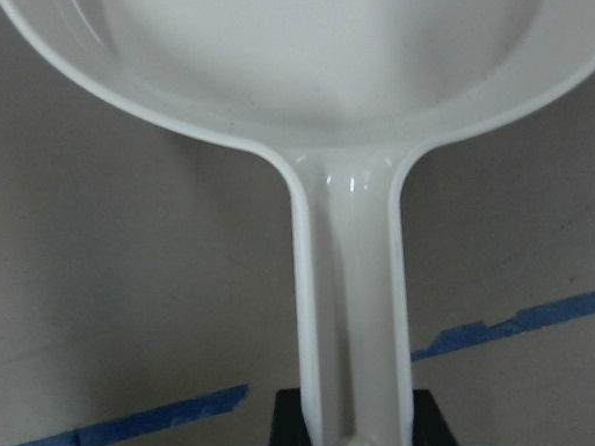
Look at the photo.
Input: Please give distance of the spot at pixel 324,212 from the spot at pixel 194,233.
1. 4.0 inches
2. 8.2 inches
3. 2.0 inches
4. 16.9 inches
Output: 1
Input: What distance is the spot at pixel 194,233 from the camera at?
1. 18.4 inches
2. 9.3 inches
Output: 2
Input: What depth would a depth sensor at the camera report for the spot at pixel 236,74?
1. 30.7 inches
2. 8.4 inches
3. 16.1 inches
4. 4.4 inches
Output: 2
